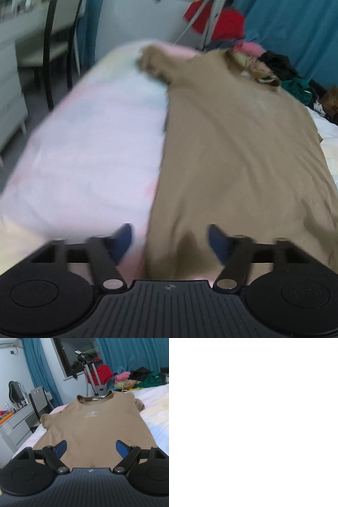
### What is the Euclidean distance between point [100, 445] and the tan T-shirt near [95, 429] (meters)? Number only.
0.084

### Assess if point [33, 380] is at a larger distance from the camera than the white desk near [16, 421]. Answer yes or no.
Yes.

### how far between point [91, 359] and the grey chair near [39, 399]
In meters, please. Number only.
0.949

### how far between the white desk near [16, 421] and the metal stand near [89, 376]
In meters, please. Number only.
1.090

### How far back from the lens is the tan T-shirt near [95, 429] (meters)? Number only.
0.341

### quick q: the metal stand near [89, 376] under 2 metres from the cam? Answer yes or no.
Yes.

